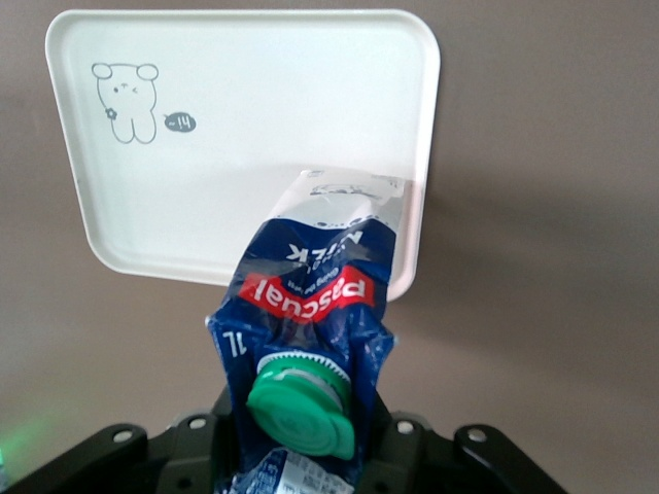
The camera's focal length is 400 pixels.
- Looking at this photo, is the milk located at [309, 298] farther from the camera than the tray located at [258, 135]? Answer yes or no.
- no
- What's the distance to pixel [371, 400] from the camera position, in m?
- Looks like 0.128m.
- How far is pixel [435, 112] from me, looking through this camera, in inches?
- About 11.4in.
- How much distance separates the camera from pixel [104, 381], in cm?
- 46.3cm from the camera.
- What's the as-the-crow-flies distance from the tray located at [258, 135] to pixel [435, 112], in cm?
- My estimate is 13.7cm.
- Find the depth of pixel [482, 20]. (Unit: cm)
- About 26.3cm from the camera.
